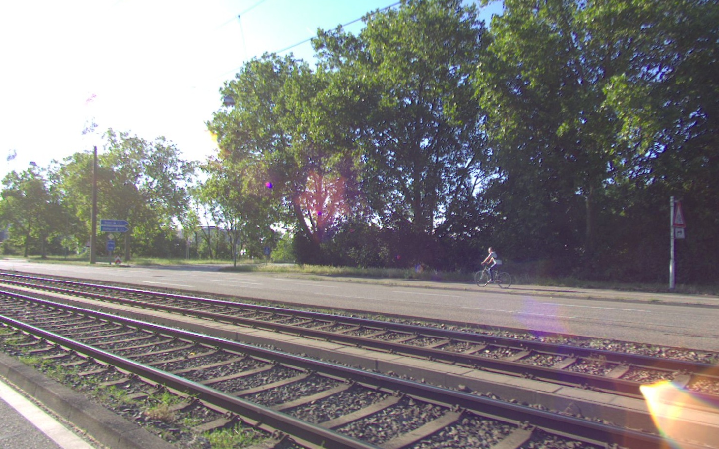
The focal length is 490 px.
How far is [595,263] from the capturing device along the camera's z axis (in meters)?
23.3

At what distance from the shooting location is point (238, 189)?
36786 millimetres

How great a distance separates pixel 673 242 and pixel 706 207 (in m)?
3.19

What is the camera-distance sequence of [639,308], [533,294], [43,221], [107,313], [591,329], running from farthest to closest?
[43,221], [533,294], [639,308], [107,313], [591,329]

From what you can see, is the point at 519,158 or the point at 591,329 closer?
the point at 591,329

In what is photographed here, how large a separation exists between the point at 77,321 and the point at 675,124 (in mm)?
20126

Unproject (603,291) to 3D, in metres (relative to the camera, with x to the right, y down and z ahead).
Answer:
(9.97, 2.65, 19.78)

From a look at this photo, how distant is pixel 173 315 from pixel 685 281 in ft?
67.1

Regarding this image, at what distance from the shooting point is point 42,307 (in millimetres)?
12862

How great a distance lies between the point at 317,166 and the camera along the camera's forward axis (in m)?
35.1

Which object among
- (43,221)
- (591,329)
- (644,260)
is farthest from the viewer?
(43,221)

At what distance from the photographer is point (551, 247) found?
82.2 feet

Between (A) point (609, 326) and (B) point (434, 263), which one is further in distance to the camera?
(B) point (434, 263)

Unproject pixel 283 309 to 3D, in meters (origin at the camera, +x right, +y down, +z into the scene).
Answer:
(-1.88, 2.05, 12.16)

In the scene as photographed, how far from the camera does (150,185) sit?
54.2 m

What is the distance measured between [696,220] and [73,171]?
5694 centimetres

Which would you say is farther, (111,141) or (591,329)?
(111,141)

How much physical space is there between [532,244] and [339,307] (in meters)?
16.4

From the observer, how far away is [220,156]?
123 ft

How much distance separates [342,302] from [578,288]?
11555mm

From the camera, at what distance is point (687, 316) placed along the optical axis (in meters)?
12.3

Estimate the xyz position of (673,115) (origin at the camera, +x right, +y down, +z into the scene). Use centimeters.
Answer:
(1137, -383, 1767)

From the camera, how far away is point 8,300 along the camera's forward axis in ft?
49.4
